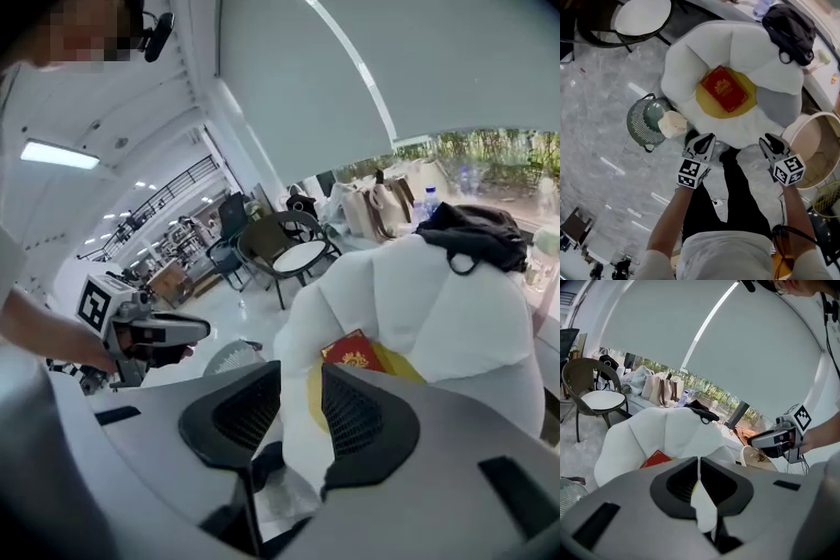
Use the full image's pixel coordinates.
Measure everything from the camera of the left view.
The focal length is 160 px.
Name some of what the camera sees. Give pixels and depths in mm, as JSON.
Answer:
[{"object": "book", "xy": [351, 351], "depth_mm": 489}]

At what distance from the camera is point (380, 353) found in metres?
0.475

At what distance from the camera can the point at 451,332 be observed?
0.239 meters

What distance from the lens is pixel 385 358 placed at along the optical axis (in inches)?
17.88

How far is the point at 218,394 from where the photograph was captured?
66 millimetres

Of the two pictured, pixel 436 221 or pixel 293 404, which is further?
pixel 293 404

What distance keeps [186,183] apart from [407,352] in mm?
7880

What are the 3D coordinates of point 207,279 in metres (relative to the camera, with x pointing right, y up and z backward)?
(-1.293, 0.012, -2.864)

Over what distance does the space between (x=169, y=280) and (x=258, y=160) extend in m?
2.485

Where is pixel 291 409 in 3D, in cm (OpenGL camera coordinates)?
(3.1, -49.0, -52.9)

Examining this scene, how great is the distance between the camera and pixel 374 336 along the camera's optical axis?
20.46 inches

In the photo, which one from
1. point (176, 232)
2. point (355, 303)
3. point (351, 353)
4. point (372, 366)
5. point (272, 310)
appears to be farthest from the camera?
point (176, 232)

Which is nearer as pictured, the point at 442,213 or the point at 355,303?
the point at 442,213

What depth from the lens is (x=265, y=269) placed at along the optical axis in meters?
0.885

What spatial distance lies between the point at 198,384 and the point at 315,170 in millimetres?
1400

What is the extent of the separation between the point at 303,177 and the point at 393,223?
42.09 inches

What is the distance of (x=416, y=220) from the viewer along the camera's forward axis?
0.437m

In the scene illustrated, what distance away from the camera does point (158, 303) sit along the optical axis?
117.68 inches
